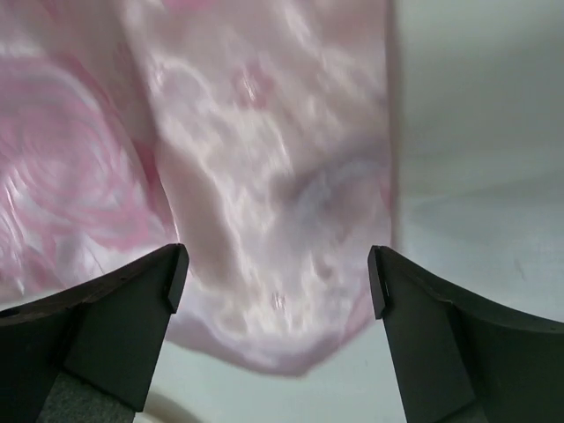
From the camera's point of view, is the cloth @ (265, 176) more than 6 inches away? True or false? True.
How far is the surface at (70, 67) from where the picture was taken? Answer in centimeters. Around 21.4 centimeters.
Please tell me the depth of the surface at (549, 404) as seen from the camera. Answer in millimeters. Around 53 millimeters.
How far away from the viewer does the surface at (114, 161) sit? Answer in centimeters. Around 21.9 centimeters.
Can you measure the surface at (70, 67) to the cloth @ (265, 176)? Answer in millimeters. Around 144 millimeters.
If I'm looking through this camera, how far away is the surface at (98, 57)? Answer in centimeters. Around 20.6 centimeters.
